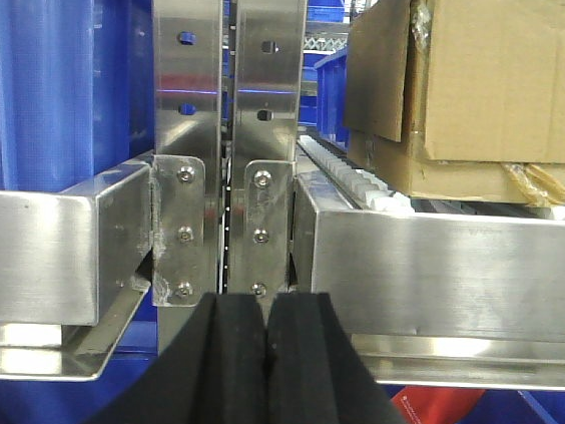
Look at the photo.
Input: depth check: pixel <335, 299> beyond pixel <203, 212>? Write 1 for yes and 0 for no.
Output: 0
Input: depth check: pixel <68, 224> beyond pixel <344, 376>? Write 1 for yes and 0 for no.
Output: 1
Input: depth check: pixel <370, 153> beyond pixel <531, 306>? Write 1 for yes and 0 for no.
Output: 1
Input: So how far away from us is pixel <382, 300> in this picture? A rough figure will do. Say it as you would aloud.
Output: two hundred seventy-seven millimetres
Input: I'm wondering how far pixel <203, 212> is from pixel <382, 300>. A rough figure will do. Say it as you would aloud.
Output: one hundred fifty millimetres
